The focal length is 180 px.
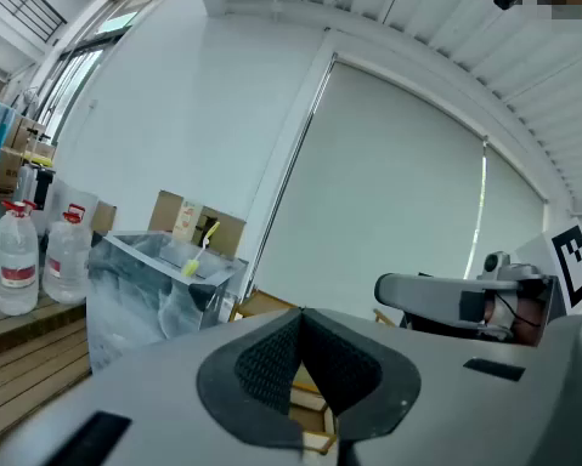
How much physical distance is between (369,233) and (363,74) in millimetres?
1447

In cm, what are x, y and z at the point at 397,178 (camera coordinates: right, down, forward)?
(81.8, -41.0, 124.5)

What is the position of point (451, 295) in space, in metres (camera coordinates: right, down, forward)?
(0.094, 0.038, 0.085)

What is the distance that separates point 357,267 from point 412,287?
3.985ft

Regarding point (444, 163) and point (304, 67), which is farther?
point (444, 163)

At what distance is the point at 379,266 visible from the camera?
48.72 inches

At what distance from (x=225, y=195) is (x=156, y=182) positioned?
51.6cm

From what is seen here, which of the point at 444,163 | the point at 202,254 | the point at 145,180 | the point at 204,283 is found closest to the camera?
the point at 204,283

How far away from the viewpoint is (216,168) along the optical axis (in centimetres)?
104.7

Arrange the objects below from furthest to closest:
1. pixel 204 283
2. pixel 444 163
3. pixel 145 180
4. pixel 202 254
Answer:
pixel 444 163, pixel 145 180, pixel 202 254, pixel 204 283

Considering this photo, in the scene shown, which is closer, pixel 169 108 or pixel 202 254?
pixel 202 254

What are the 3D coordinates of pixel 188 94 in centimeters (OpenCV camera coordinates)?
(-76.1, -101.1, 104.5)

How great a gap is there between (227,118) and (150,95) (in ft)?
2.64

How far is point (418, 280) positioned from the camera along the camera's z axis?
102 mm

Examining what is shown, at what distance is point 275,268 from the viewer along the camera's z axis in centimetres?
123.8

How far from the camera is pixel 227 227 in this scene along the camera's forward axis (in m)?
1.01

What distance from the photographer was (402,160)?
4.090 feet

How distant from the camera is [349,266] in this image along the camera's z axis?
1236mm

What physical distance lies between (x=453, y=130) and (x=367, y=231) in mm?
1410

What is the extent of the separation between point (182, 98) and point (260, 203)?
1020 millimetres

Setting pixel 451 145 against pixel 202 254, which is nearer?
pixel 202 254

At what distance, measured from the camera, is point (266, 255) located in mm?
1240

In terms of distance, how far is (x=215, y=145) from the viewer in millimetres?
1046
